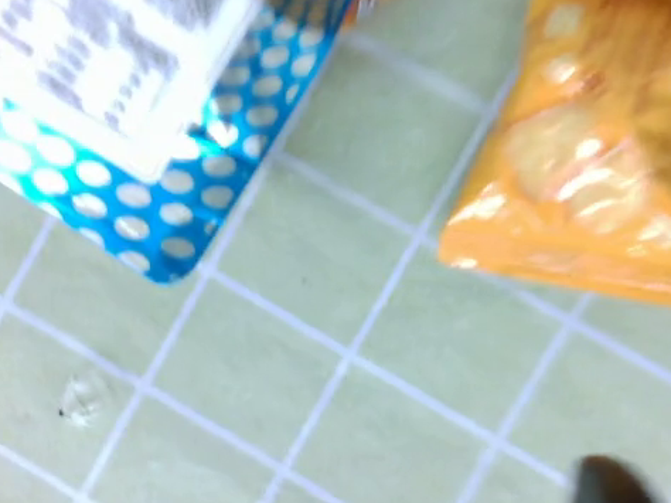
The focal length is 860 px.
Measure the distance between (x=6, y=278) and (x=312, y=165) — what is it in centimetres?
10.2

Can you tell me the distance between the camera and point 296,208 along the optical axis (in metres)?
0.265

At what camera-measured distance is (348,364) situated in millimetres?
262

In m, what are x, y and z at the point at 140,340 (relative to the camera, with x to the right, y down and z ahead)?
(-0.061, 0.028, 0.268)

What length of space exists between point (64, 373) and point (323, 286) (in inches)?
3.39

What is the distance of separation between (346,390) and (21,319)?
4.11 inches

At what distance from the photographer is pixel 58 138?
224 millimetres

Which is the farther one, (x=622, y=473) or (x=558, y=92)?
(x=558, y=92)

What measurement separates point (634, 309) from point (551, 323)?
2.4cm

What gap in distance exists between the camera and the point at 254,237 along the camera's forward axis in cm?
26.6

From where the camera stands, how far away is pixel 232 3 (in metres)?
0.221

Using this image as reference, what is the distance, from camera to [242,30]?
222mm

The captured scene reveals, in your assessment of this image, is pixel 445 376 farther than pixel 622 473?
Yes

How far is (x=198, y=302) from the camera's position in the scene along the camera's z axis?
0.267 m

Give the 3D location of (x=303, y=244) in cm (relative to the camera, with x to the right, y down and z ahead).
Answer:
(-1.0, -0.2, 26.5)

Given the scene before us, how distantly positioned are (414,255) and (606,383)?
6.8 cm

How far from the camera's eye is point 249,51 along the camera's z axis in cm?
22.4

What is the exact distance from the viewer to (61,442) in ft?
0.882

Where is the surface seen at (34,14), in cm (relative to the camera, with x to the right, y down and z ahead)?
(-7.6, -6.0, 22.1)

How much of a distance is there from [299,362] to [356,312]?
0.077 ft

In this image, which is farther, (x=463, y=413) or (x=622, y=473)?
(x=463, y=413)
